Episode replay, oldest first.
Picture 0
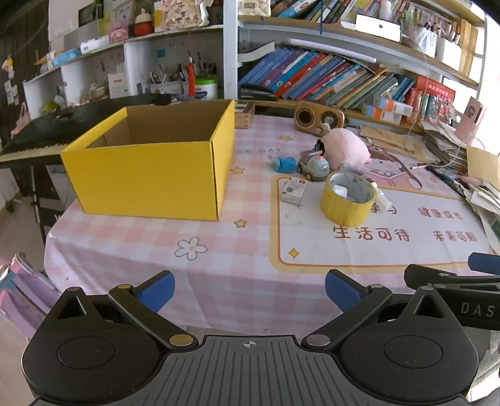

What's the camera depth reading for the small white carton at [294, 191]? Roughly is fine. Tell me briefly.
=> About 36 cm.
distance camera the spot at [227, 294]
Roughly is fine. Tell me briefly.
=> 28 cm, roughly.
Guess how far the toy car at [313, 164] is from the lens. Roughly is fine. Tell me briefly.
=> Approximately 39 cm.
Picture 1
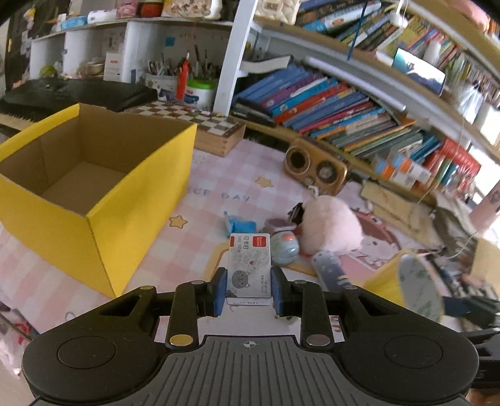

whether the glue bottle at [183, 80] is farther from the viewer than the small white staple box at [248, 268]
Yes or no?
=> Yes.
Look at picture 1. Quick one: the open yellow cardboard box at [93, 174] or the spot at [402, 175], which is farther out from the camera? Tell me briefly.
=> The more distant is the spot at [402, 175].
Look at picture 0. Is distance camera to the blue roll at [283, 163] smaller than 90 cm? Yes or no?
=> Yes.
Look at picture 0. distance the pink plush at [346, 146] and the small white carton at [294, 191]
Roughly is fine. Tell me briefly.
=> The distance is about 14 cm.
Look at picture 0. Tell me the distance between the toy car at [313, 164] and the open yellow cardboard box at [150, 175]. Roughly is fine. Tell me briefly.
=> Roughly 27 cm.
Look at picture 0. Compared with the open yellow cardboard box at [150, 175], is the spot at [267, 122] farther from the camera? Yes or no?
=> Yes.
